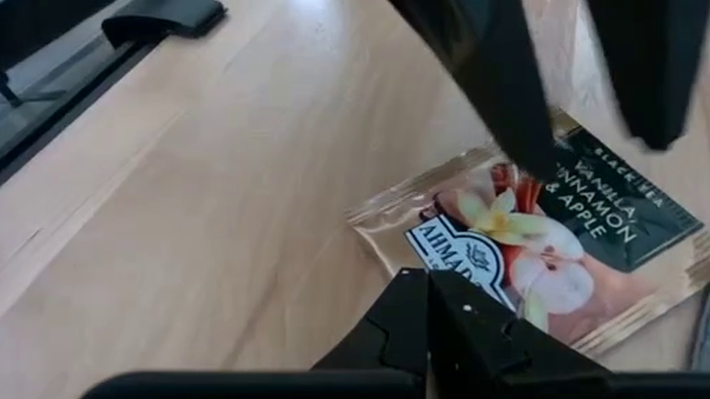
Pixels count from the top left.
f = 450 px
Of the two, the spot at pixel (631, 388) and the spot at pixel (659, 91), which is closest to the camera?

the spot at pixel (631, 388)

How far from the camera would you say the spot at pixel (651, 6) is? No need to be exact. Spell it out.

eight centimetres

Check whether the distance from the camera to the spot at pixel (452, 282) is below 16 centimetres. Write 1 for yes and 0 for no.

1

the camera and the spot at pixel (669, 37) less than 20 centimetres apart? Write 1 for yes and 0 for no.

1

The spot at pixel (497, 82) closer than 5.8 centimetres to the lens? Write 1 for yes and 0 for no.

0

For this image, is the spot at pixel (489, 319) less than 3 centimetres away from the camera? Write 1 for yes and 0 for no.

0

